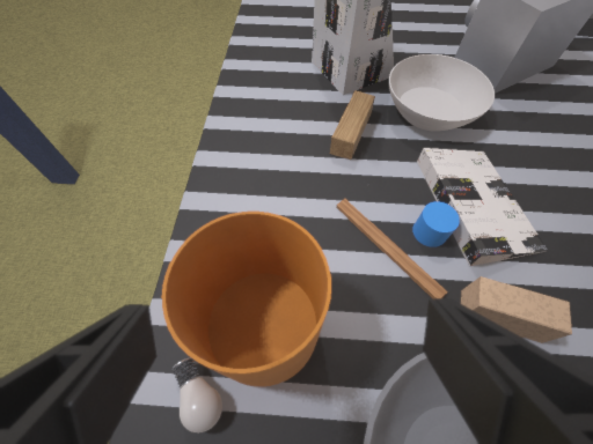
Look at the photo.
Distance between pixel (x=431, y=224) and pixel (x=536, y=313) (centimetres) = 8.6
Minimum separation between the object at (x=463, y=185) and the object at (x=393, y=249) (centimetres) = 3.3
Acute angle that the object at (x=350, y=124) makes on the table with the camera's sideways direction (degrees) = 68
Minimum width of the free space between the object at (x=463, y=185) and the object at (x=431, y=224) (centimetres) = 0.5
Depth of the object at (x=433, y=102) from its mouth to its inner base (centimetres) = 2.7
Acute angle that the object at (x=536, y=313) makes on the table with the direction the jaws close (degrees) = 20
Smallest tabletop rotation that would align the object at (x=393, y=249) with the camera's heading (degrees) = 40
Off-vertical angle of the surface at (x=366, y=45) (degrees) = 0
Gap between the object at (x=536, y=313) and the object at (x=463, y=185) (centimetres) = 2.2
